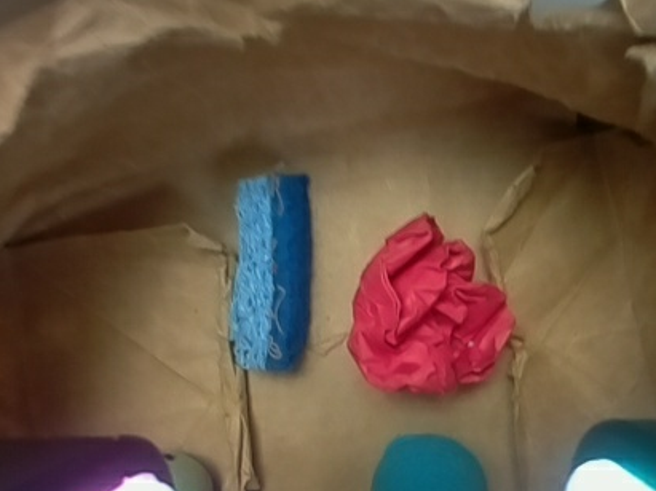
Which is the far one, the surface at 355,375 or the red crumpled paper wad @ 431,310?
The surface at 355,375
What's farther from the viewpoint: the surface at 112,257 or the surface at 366,321?
The surface at 112,257
Compute the depth of the surface at 324,335 in camera coordinates. Report lengths in cm.
20.4 centimeters
